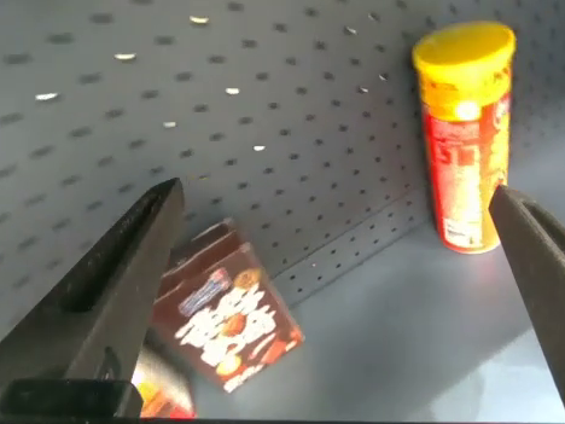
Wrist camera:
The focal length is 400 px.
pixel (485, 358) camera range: 332 mm
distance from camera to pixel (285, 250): 402 mm
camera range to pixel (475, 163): 336 mm
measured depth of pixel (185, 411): 387 mm
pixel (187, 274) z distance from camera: 310 mm
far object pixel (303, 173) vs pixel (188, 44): pixel (303, 173)
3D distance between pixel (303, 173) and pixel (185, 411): 255 mm
